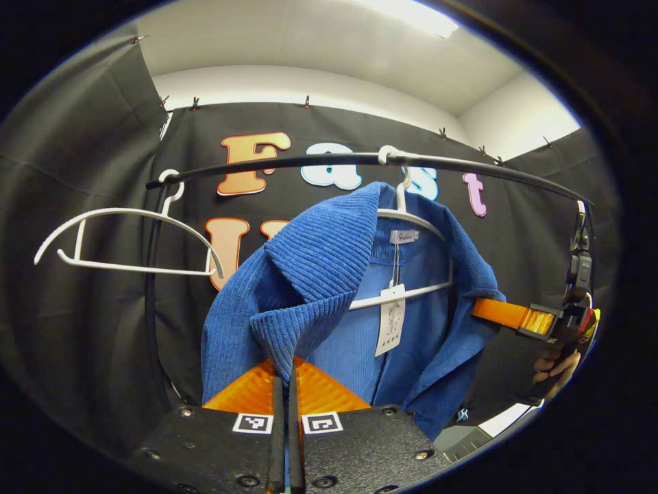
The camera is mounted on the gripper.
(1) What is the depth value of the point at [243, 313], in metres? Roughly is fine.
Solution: 0.12 metres.
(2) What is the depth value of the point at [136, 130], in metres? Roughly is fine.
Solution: 0.46 metres.
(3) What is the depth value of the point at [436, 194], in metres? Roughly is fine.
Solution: 0.84 metres.
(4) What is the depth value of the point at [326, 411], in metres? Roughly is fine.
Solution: 0.07 metres.
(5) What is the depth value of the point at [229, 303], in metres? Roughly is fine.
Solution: 0.12 metres.
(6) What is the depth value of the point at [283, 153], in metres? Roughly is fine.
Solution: 0.75 metres.
